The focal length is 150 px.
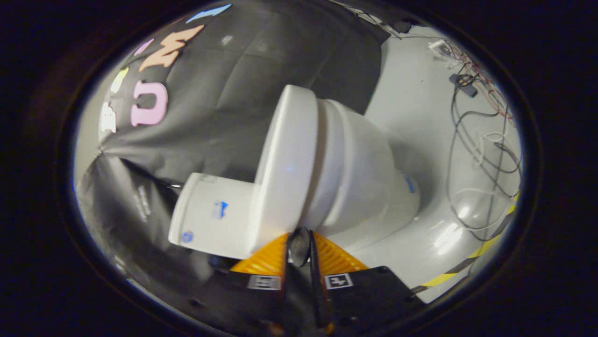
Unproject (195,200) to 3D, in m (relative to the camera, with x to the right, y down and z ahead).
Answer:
(-0.363, 0.101, 0.424)

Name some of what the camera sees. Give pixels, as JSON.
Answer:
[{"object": "yellow-black tape strip", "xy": [467, 262]}, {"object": "toilet lid", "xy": [285, 173]}, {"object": "black cloth wall", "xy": [243, 61]}]

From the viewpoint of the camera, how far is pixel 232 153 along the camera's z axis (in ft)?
2.204

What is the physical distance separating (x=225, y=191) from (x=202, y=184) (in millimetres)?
100

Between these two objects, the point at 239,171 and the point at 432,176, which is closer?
the point at 432,176

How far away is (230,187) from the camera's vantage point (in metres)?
0.515

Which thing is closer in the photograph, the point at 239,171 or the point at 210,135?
the point at 210,135

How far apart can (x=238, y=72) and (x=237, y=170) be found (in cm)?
53.5

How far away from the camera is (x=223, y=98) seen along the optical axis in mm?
501

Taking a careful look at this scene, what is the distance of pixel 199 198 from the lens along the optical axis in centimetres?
43.4

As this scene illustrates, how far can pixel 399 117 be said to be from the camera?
1.421 feet

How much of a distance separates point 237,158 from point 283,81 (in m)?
0.461

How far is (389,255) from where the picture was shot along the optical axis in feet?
1.031

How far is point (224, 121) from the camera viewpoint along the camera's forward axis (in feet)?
1.873

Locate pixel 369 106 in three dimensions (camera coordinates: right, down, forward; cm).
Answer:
(31.6, -36.6, 60.6)

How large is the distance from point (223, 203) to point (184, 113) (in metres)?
0.522

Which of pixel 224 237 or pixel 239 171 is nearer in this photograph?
pixel 224 237

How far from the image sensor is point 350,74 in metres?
0.512
